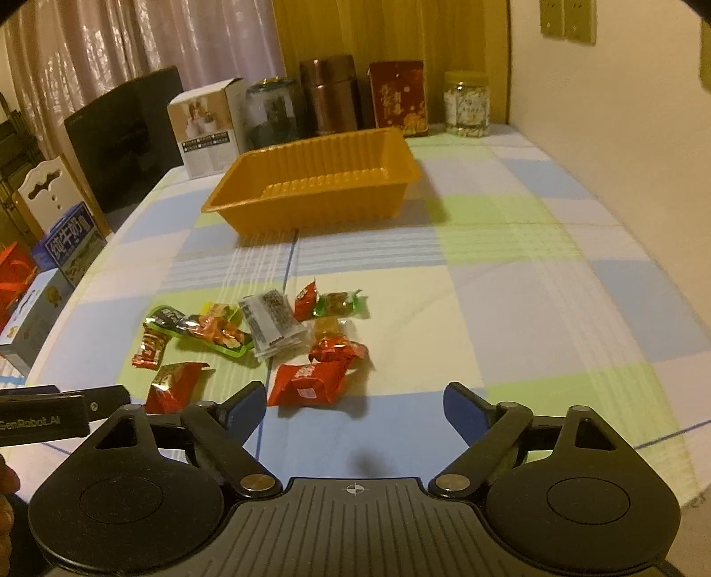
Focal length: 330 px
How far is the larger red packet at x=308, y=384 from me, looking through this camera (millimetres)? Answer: 228 mm
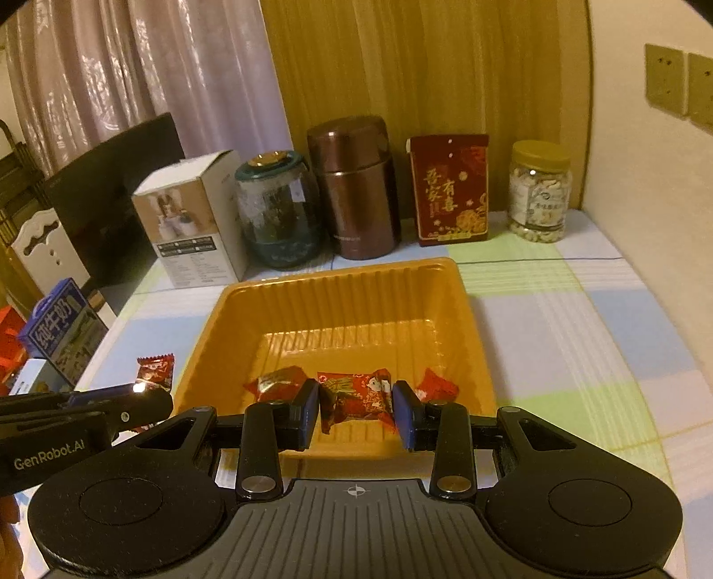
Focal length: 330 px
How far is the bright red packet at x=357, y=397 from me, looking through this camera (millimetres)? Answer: 135 mm
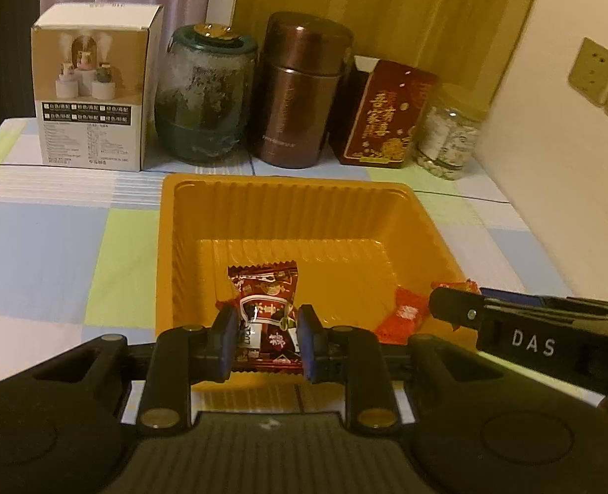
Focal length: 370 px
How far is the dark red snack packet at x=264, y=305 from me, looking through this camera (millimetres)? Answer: 153 mm
